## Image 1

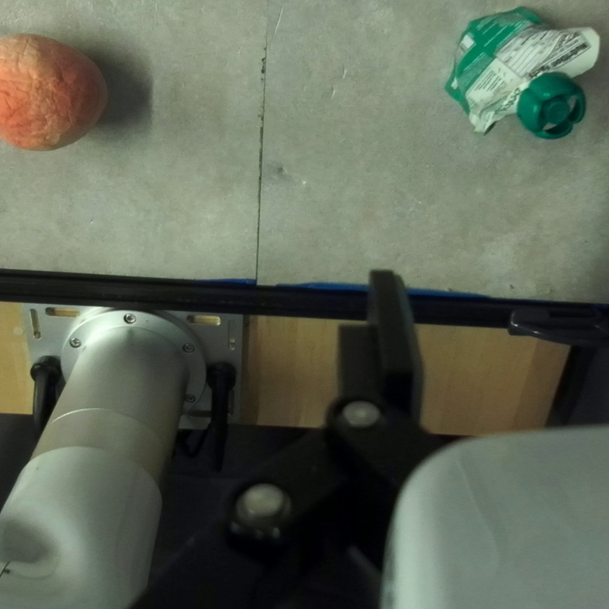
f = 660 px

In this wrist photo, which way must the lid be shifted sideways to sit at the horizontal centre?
left

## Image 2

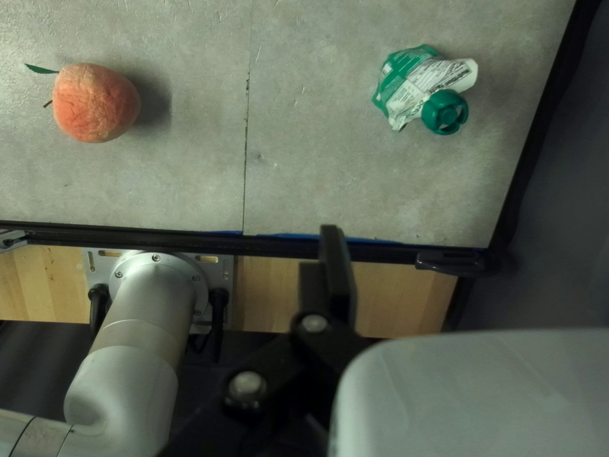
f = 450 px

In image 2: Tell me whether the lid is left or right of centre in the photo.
right

